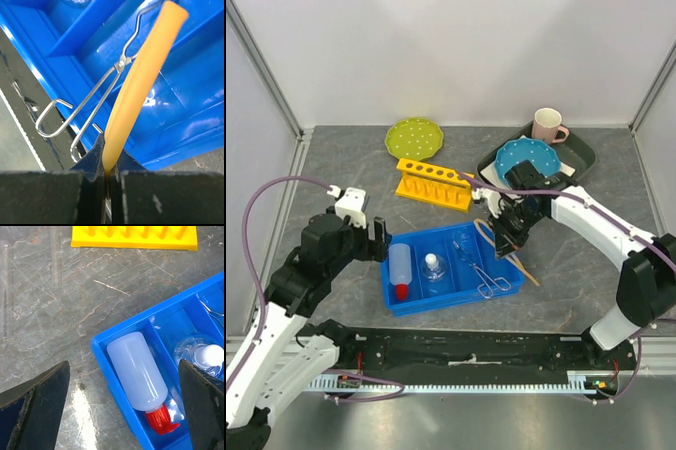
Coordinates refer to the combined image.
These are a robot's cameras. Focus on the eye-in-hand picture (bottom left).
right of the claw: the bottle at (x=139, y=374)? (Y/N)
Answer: Y
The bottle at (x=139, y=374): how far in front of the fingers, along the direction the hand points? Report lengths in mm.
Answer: The bottle at (x=139, y=374): 74 mm.
